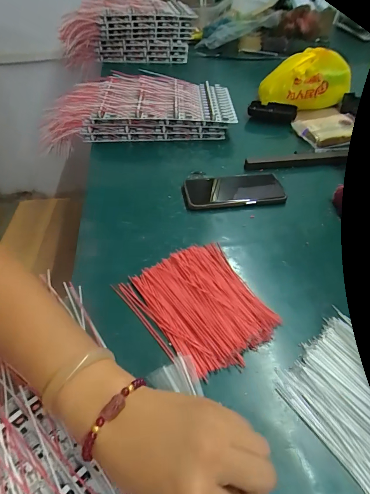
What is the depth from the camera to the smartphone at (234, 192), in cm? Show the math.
Edge pixels: (182, 194), (283, 188)
Physical size across the view ≈ 16.9 cm
Size in the image = √((283 − 182)² + (194 − 188)²) = 101 px
Focal length ≈ 310 px
Depth = focal length × physical size / size in the image = 310 × 16.9 / 101 = 51.9 cm
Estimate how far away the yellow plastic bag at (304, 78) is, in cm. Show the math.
Edge pixels: (260, 83), (351, 83)
Physical size across the view ≈ 20.8 cm
Size in the image = 351 − 260 = 91 px
Depth = focal length × physical size / size in the image = 310 × 20.8 / 91 = 70.9 cm
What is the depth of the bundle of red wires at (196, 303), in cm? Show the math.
Edge pixels: (154, 264), (242, 366)
Physical size across the view ≈ 15.6 cm
Size in the image = √((242 − 154)² + (366 − 264)²) = 135 px
Depth = focal length × physical size / size in the image = 310 × 15.6 / 135 = 35.8 cm
